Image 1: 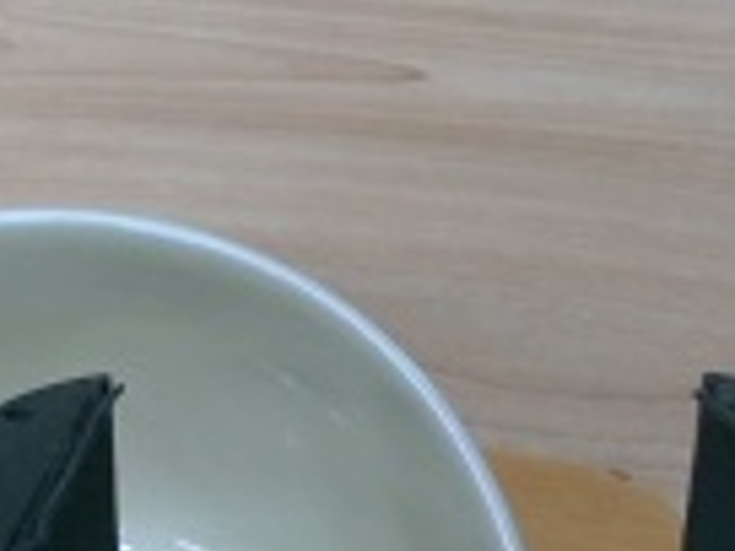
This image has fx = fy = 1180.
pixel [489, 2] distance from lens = 26 cm
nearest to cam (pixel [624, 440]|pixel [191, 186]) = pixel [624, 440]
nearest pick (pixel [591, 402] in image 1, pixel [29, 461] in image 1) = pixel [29, 461] in image 1
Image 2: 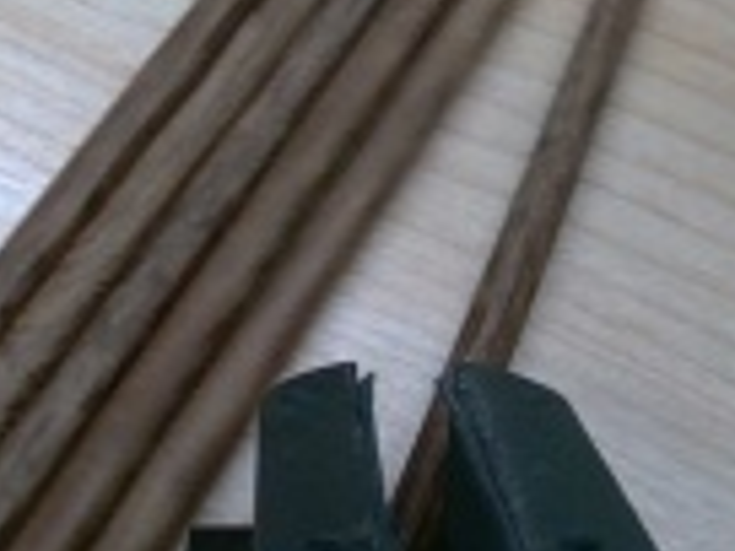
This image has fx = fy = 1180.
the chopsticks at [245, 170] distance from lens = 12 cm
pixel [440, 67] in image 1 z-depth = 25 cm
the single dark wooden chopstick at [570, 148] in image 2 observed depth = 13 cm
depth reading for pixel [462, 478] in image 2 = 9 cm
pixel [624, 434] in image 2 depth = 12 cm
